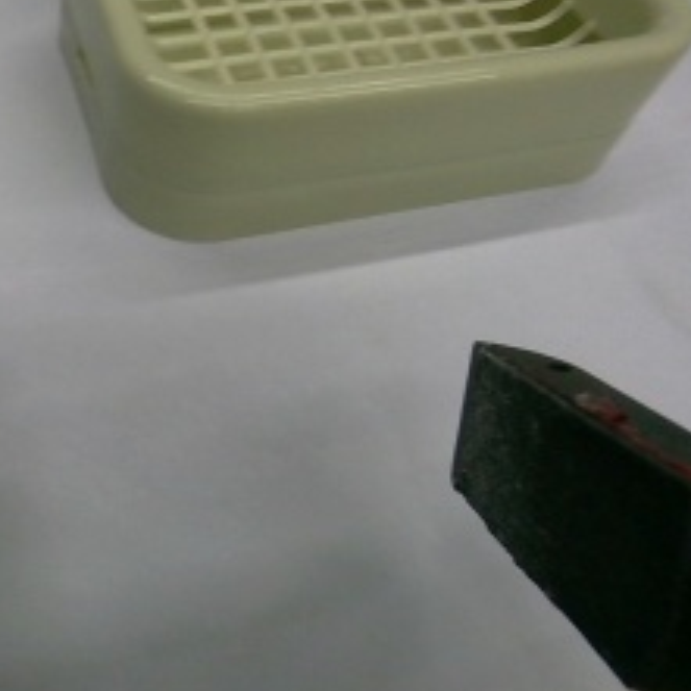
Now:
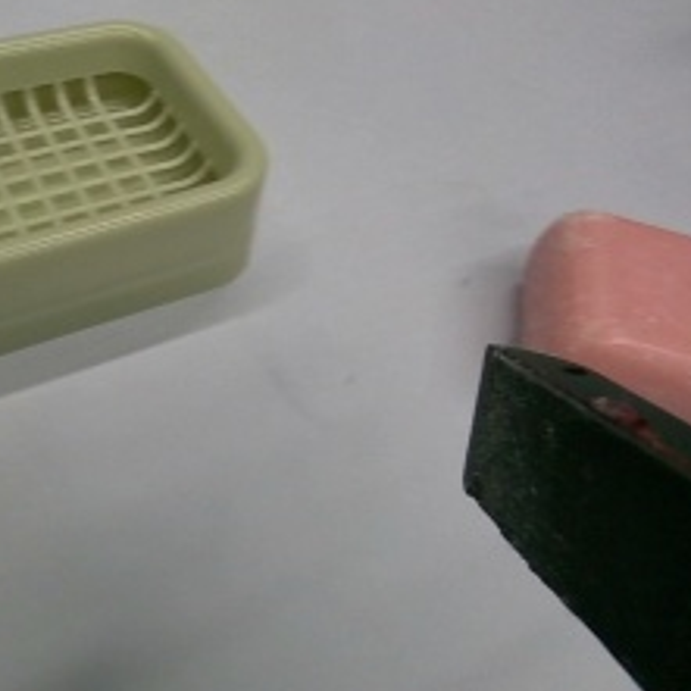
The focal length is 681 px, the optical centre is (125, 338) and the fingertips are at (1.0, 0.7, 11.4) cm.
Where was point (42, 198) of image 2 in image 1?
[380, 44]
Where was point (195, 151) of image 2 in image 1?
[569, 11]
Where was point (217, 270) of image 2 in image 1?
[571, 162]
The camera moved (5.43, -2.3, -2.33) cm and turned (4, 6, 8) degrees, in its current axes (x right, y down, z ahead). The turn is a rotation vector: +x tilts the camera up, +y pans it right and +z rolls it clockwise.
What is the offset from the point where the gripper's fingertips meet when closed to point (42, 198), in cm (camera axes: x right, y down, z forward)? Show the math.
Same point in image 1: (380, 44)
Lens distortion: small
With the camera's turn undone = (380, 44) rotated by (-4, -6, -8) degrees = (259, 81)
Disparity in x = 259 - 42 = 217 px
Pixels from centre = 259 - 125 = 134 px
Depth = (focal length * move right - pixels from centre * move ahead) / disparity = (681 * 5.43 - 134 * (-2.33)) / 217 = (3697.83 - (-312.22)) / 217 = 4010.05 / 217 = 18.5 cm
Right of the camera = (x - centre x) * depth / focal length = (42 - 125) * 18.5 / 681 = -2.3 cm
Down from the camera = (y - centre y) * depth / focal length = (198 - 338) * 18.5 / 681 = -3.8 cm
From the fingertips = (right, down, depth) - fingertips = (-2.3, -3.8, 18.5) - (1.0, 0.7, 11.4) = (-3.3, -4.5, 7.1) cm
Between the fingers? no
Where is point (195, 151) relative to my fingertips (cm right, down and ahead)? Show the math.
Same point in image 1: (569, 11)
Lens distortion: small
With the camera's turn undone = (569, 11) rotated by (-4, -6, -8) degrees = (421, 35)
Disparity in x = 421 - 195 = 226 px
Pixels from centre = 421 - 125 = 296 px
Depth = (focal length * move right - pixels from centre * move ahead) / disparity = (681 * 5.43 - 296 * (-2.33)) / 226 = (3697.83 - (-689.68)) / 226 = 4387.51 / 226 = 19.4 cm
Right of the camera = (x - centre x) * depth / focal length = (195 - 125) * 19.4 / 681 = 2.0 cm
Down from the camera = (y - centre y) * depth / focal length = (151 - 338) * 19.4 / 681 = -5.3 cm
From the fingertips = (right, down, depth) - fingertips = (2.0, -5.3, 19.4) - (1.0, 0.7, 11.4) = (1.0, -6.0, 8.0) cm
Between the fingers? no
